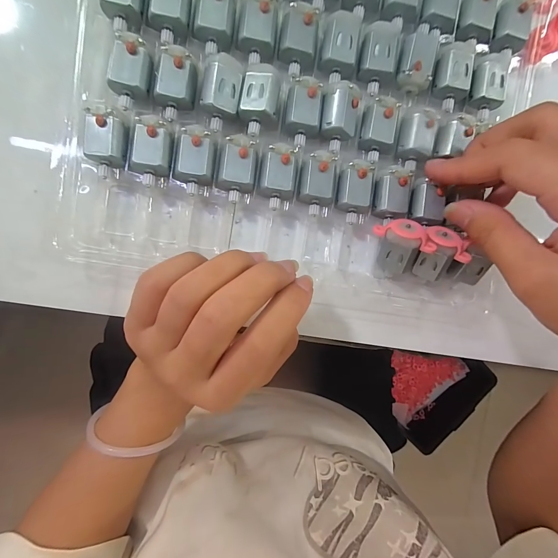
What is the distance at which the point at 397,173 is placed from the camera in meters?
0.171

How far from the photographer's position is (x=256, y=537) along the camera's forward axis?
0.193 m

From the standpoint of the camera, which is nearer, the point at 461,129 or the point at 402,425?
the point at 461,129

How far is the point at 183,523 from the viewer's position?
0.199 m

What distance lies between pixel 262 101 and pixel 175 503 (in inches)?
10.15

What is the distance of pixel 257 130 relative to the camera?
0.161m

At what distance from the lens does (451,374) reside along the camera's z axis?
1103 mm

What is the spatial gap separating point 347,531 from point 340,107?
260 mm

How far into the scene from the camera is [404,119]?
0.178 meters

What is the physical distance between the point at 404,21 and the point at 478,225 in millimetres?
121

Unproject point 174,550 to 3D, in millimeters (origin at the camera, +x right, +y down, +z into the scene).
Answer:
(-62, 161, 183)

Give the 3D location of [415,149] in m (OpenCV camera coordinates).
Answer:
(0.077, -0.073, 0.173)

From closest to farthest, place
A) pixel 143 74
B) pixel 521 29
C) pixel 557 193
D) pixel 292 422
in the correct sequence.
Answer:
pixel 557 193 → pixel 143 74 → pixel 521 29 → pixel 292 422

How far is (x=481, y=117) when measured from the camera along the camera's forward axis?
181mm

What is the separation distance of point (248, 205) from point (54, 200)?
0.338 ft

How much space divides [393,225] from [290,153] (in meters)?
0.067

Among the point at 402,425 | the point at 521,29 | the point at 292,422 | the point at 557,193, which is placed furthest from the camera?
the point at 402,425

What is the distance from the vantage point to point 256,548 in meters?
0.186

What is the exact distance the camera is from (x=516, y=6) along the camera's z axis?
0.172 meters

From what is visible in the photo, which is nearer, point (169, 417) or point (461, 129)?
point (461, 129)

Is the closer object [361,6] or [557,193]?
[557,193]

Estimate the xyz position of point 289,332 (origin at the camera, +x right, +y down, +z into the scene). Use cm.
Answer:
(0.4, 2.2, 13.0)

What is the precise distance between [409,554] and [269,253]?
0.662ft
